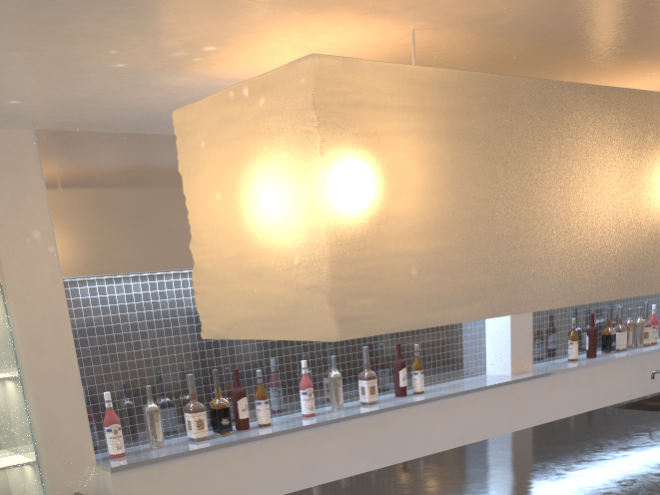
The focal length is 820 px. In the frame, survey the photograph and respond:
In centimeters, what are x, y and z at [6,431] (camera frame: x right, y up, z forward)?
(-80, -43, 203)

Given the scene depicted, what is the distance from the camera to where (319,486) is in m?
1.93

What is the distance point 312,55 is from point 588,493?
984 millimetres

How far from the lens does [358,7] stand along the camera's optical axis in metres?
1.45

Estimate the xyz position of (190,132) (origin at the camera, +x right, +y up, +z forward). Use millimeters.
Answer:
(-257, 193, 1708)

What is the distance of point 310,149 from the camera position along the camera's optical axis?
143 cm

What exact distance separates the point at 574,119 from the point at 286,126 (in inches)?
25.6

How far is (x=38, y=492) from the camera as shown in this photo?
2.06 metres

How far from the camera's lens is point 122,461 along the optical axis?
217 cm

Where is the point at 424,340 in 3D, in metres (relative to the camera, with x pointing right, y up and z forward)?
(0.35, -0.33, 3.13)

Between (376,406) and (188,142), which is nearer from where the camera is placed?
(188,142)

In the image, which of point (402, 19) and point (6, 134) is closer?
point (402, 19)

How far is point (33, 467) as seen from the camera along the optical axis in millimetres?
2059

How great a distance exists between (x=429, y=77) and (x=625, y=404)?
1.58 meters

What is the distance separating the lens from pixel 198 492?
2.26 meters

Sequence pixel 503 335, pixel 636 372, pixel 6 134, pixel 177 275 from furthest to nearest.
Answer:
pixel 636 372
pixel 503 335
pixel 177 275
pixel 6 134

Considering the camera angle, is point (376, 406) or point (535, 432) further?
point (376, 406)

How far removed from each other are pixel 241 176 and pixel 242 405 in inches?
42.8

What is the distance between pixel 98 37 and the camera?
1.49 metres

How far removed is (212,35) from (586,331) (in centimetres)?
267

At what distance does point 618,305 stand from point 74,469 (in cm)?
268

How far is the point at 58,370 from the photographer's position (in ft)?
7.04

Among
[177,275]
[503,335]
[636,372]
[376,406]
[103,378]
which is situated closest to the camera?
[103,378]
